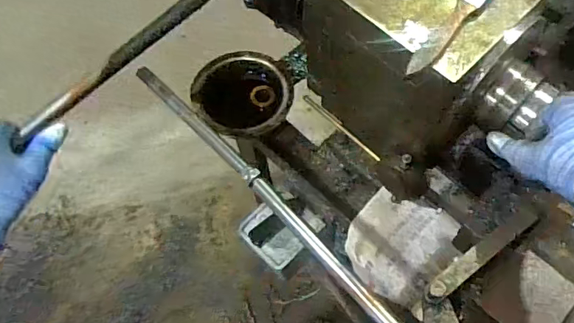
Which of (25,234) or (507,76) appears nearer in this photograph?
(507,76)

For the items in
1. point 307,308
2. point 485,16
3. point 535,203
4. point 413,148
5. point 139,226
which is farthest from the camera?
point 139,226

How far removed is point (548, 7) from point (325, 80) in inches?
12.58

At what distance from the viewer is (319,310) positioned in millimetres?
1298

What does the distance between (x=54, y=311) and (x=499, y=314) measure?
118.8 centimetres

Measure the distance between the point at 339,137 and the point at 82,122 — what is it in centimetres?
77.7

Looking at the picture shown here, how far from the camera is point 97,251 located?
1382 mm

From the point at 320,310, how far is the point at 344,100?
0.88 meters

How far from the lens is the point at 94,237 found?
1.39m

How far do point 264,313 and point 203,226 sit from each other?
0.32 metres

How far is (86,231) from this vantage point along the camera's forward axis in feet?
4.64

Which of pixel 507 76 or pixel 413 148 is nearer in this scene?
pixel 507 76

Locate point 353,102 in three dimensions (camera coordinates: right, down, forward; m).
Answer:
(0.075, -0.067, 0.545)

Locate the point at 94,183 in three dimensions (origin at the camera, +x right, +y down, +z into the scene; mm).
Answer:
(-485, 56, 1309)

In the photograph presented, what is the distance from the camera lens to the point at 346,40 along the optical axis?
45.8 centimetres

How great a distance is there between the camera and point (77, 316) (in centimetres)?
131.9

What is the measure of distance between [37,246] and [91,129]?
14.51 inches

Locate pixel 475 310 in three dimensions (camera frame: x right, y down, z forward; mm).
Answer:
(174, 138, 435)

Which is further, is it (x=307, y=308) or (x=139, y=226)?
(x=139, y=226)

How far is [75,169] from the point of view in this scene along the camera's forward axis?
1.27m

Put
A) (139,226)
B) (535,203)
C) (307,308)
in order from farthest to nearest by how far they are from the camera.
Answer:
(139,226) > (307,308) > (535,203)

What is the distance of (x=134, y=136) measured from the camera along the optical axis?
1.39m

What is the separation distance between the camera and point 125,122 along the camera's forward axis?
4.413 ft
